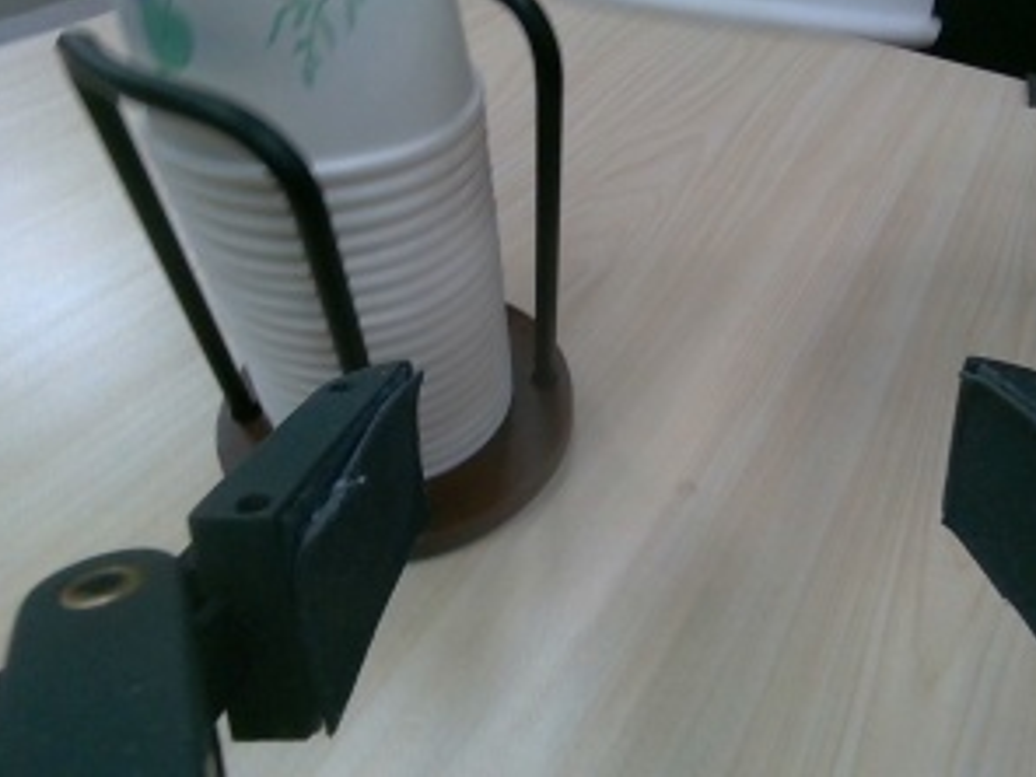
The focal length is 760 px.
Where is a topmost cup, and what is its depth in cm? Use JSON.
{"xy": [306, 26], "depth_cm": 13.0}
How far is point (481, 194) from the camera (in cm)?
17.9
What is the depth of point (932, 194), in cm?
37.3
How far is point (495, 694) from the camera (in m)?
0.186
